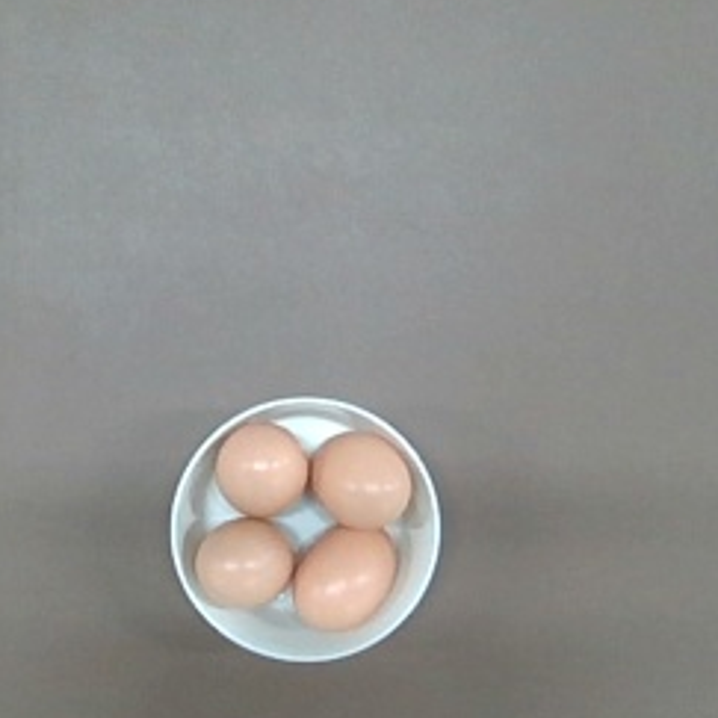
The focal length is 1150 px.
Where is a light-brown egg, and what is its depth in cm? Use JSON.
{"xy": [258, 462], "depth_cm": 49.6}
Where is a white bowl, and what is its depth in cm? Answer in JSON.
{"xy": [270, 630], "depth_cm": 51.9}
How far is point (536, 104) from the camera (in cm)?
52.9
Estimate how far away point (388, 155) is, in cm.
53.3
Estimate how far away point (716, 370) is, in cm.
54.2
